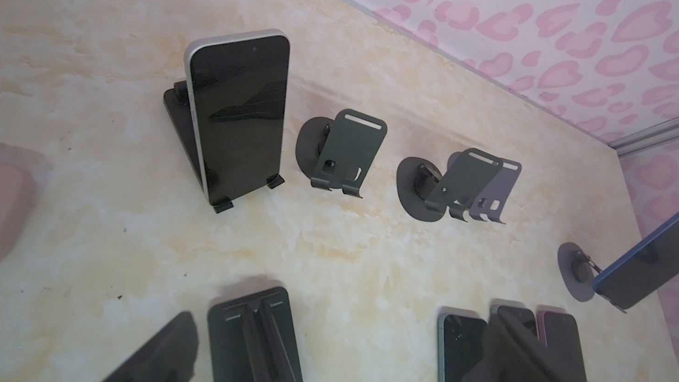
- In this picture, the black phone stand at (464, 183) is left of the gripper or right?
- My answer: right.
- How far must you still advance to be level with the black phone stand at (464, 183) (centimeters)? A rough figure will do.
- Around 24 centimeters to go.
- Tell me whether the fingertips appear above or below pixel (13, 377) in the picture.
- In the picture, the fingertips are above pixel (13, 377).
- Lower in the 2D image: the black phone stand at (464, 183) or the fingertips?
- The fingertips are lower in the 2D image.
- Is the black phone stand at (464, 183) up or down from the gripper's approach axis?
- Move down.
